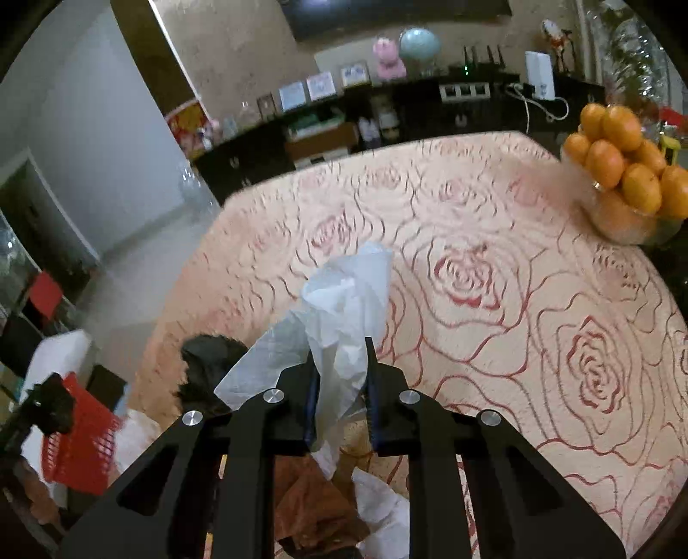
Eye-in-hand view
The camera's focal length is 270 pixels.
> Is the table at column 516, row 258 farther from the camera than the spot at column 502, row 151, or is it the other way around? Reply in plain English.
Of the two, the table at column 516, row 258 and the spot at column 502, row 151, the farther is the spot at column 502, row 151.
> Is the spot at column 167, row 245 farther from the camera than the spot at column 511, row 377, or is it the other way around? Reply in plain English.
Of the two, the spot at column 167, row 245 and the spot at column 511, row 377, the farther is the spot at column 167, row 245.
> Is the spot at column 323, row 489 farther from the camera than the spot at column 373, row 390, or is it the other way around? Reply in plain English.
Of the two, the spot at column 323, row 489 and the spot at column 373, row 390, the farther is the spot at column 323, row 489.
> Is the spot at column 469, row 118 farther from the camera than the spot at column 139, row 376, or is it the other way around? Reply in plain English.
Of the two, the spot at column 469, row 118 and the spot at column 139, row 376, the farther is the spot at column 469, row 118.
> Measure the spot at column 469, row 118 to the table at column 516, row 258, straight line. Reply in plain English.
The 3D distance between the spot at column 469, row 118 and the table at column 516, row 258 comes to 104.8 centimetres.
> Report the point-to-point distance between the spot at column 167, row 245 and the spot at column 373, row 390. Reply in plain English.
The vector from the spot at column 167, row 245 to the spot at column 373, row 390 has a length of 208.1 centimetres.
